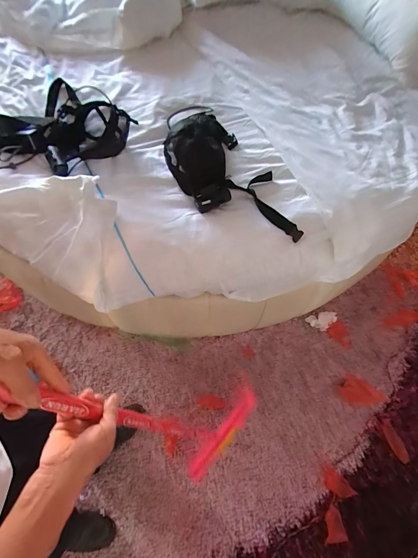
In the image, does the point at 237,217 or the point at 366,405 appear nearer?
the point at 237,217

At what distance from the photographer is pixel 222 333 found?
3.846 feet

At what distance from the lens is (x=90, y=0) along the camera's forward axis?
1054 millimetres

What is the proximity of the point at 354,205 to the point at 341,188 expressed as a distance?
0.06m

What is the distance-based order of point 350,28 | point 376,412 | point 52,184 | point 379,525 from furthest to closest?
point 350,28, point 376,412, point 379,525, point 52,184

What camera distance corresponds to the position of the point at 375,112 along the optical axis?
0.99 meters

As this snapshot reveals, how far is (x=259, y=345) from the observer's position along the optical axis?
1.20 meters

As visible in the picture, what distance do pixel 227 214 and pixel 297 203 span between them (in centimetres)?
20.7

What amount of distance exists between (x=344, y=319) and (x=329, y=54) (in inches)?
40.82

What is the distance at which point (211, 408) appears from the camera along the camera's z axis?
3.585ft

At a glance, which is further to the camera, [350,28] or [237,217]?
[350,28]

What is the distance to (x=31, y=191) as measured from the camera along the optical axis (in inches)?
30.30

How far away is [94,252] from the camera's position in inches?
30.57

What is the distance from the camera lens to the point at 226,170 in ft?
3.01

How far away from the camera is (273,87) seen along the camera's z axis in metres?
0.96

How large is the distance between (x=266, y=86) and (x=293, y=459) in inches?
49.95

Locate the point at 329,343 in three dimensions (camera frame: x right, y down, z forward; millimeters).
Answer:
(489, 264, 1200)

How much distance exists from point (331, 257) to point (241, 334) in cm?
50.5

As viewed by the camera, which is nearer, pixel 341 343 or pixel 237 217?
pixel 237 217

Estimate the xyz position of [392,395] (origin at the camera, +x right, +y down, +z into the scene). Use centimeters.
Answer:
(70.1, 44.3, 112.3)

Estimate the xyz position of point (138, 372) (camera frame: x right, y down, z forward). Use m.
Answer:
(-0.272, 0.361, 1.142)

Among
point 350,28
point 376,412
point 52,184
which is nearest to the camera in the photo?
point 52,184

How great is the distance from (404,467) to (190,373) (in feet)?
2.64
